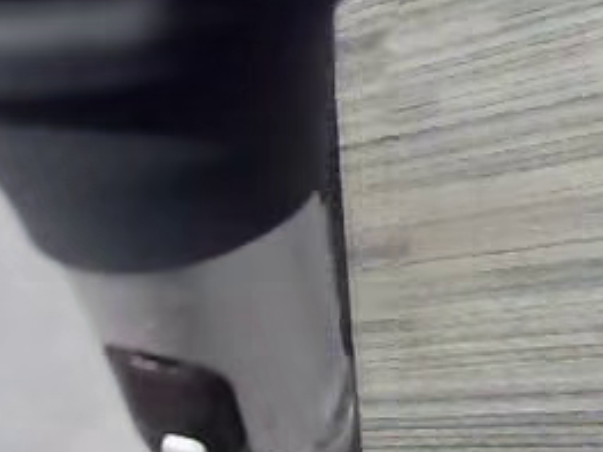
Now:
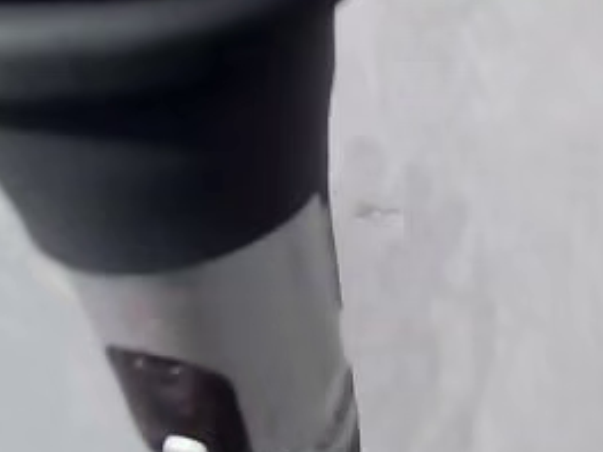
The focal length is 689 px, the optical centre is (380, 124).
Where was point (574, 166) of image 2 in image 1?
hidden
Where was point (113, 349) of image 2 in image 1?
on the gripper
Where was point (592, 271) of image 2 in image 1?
hidden
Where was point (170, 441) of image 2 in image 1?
on the gripper
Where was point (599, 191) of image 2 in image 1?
hidden
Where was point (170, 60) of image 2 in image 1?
on the gripper
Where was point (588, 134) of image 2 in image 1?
hidden
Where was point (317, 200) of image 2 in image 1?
on the gripper
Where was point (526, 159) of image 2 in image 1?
hidden
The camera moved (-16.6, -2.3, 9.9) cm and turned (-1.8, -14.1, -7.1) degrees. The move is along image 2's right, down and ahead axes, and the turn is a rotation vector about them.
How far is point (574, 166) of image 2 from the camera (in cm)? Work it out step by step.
Match in image 1: hidden, so can't triangulate
Depth ≈ 41.8 cm
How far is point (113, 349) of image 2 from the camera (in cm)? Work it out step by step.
Match in image 1: it moves with the camera, so can't triangulate
Depth ≈ 6.8 cm
